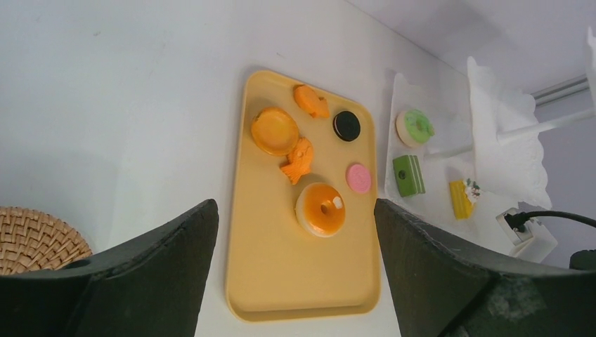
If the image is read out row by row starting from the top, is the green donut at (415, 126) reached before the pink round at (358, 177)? yes
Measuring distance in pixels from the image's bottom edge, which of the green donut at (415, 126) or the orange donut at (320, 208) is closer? the orange donut
